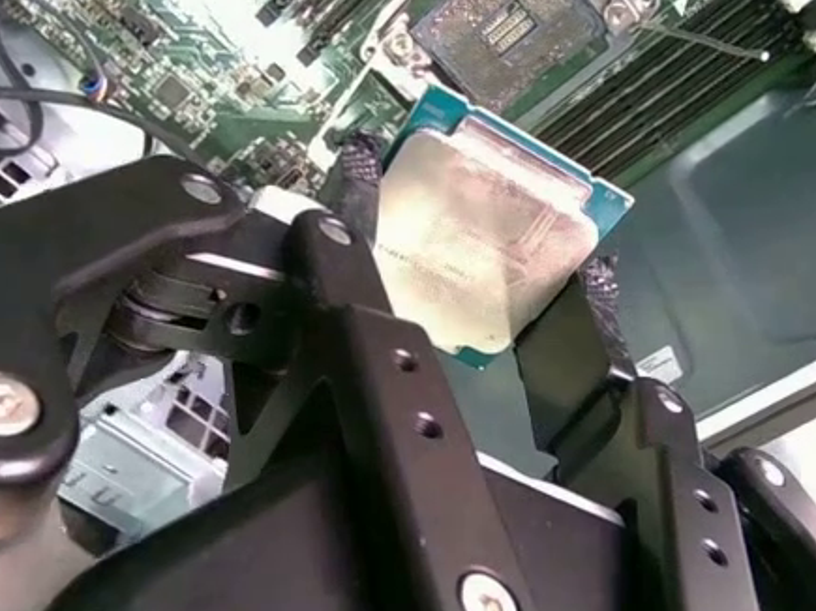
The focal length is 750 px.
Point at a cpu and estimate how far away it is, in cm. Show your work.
Position in the image: (486, 238)
Edges: (381, 176), (560, 287)
Span in pixels = √((560 − 381)² + (287 − 176)²) = 211 px
Physical span ≈ 4.2 cm
Distance from the camera = focal length × physical span / span in pixels = 750 × 4.2 / 211 = 14.9 cm
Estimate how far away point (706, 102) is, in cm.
30.5
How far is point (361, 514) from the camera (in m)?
0.072
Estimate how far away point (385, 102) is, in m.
0.312
